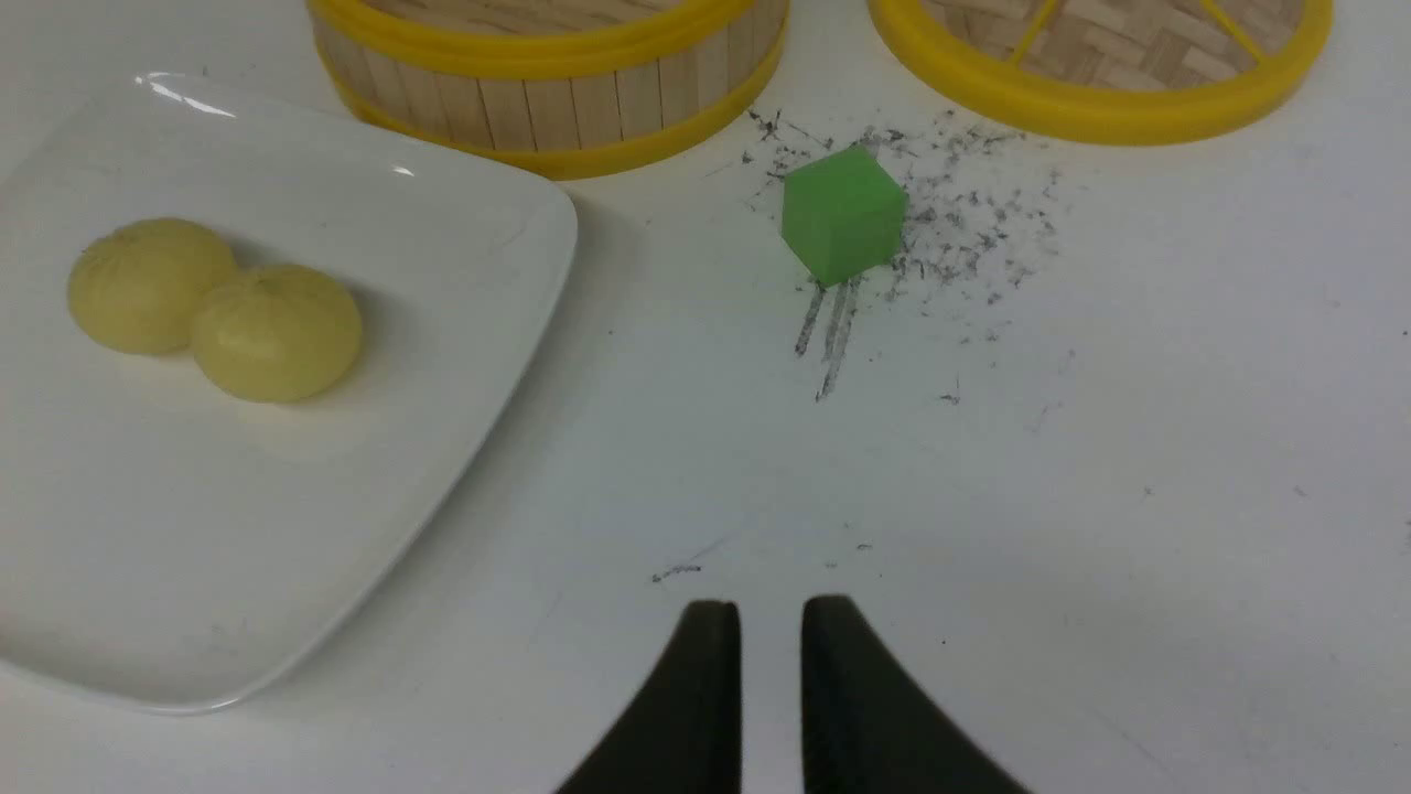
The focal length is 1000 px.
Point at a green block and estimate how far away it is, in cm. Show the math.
Position in the image: (844, 202)
Edge pixels: (785, 240), (902, 189)
Span in the image = √((902 - 785)² + (240 - 189)²) = 128 px
True span ≈ 5.2 cm
Depth = focal length · true span / span in the image = 1000 · 5.2 / 128 = 40.6 cm
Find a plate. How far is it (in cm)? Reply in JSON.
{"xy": [213, 516], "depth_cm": 33.1}
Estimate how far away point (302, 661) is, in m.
0.294
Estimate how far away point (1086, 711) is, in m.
0.306
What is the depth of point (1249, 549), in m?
0.337
